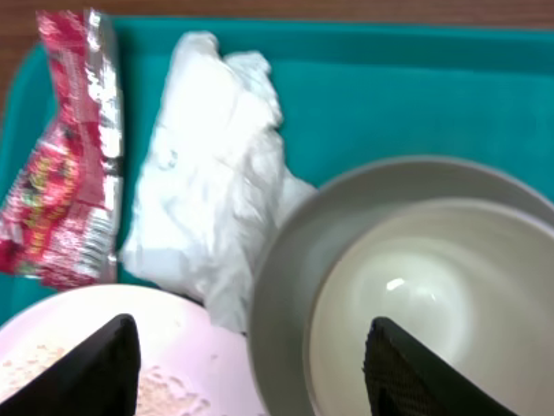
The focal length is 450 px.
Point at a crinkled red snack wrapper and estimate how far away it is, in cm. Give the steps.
Pixel: (49, 242)
Endpoints: (48, 284), (61, 11)
Span in the image = sqrt((61 - 48)**2 + (284 - 11)**2) = 273 px
Physical span ~ 12.8 cm
Distance = focal length * physical span / span in the image = 450 * 12.8 / 273 = 21.1 cm
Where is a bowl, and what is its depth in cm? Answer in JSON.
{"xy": [463, 268], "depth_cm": 16.7}
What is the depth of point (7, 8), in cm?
26.0
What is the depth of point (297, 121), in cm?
21.1
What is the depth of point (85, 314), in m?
0.21
